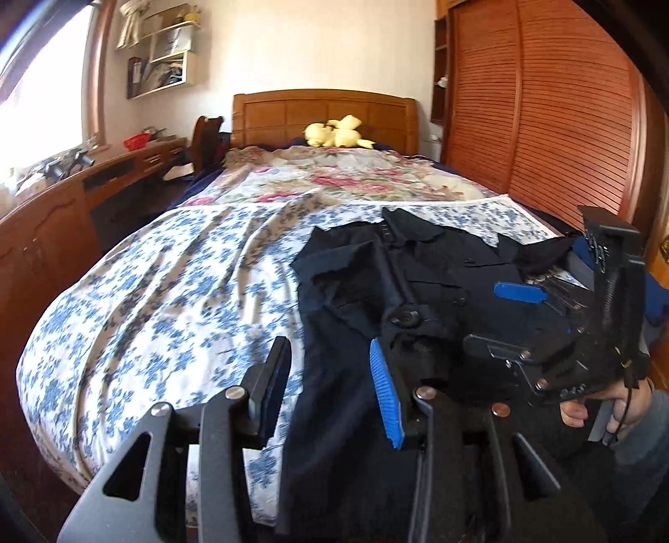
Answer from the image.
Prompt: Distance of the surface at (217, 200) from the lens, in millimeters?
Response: 839 mm.

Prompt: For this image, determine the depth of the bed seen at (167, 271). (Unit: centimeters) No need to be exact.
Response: Somewhere near 43 cm.

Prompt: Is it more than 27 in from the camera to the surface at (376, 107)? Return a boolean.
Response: True

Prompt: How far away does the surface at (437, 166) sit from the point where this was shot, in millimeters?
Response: The surface at (437, 166) sits about 1468 mm away.

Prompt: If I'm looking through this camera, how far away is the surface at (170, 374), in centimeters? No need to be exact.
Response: 25 cm from the camera.

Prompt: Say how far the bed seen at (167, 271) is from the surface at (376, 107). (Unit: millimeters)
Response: About 1932 mm, straight-line.

